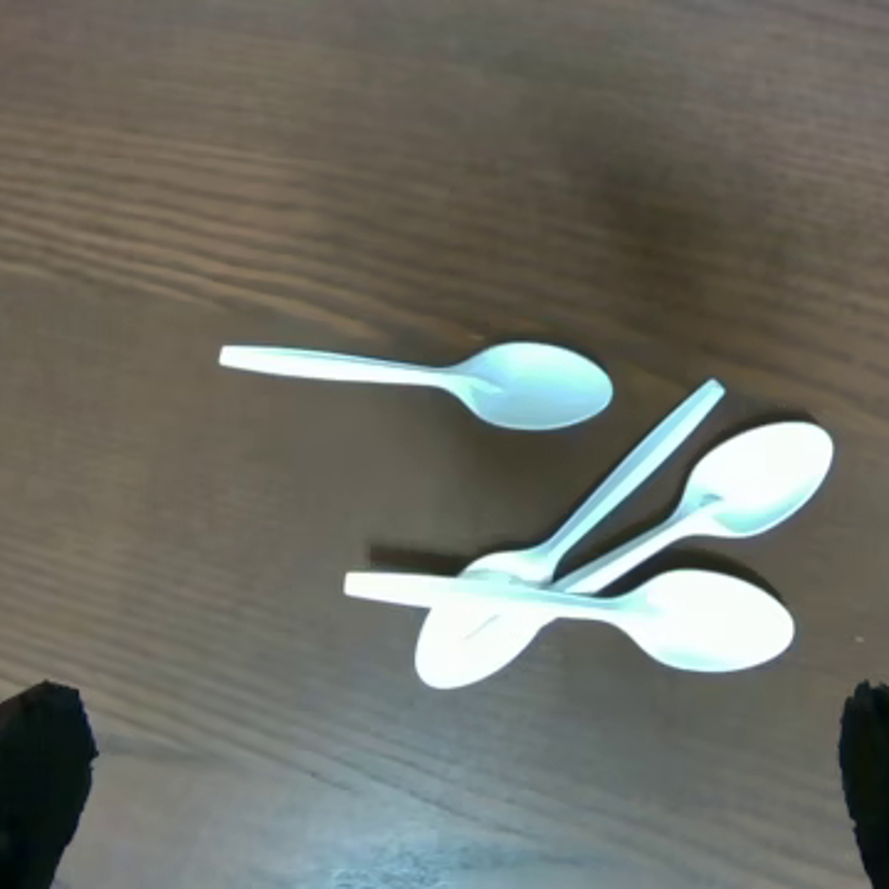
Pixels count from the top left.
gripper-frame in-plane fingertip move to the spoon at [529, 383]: right 3.1 cm, then down 5.1 cm
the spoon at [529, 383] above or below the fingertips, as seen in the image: above
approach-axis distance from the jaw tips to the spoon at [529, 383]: 23.8 cm
